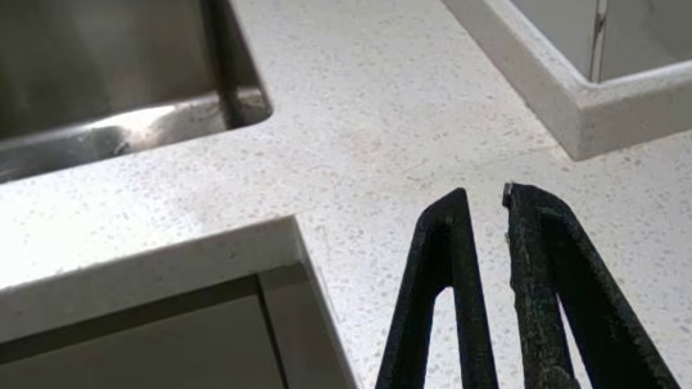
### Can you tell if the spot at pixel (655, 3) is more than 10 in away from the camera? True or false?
True.

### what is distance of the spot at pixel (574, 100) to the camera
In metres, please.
Approximately 0.489 m.

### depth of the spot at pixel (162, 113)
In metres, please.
Approximately 0.974 m.

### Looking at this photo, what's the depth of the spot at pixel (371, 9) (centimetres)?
Approximately 67.9 cm.

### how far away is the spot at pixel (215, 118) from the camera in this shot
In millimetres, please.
Approximately 965 mm.

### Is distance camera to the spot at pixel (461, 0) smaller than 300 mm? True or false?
False.

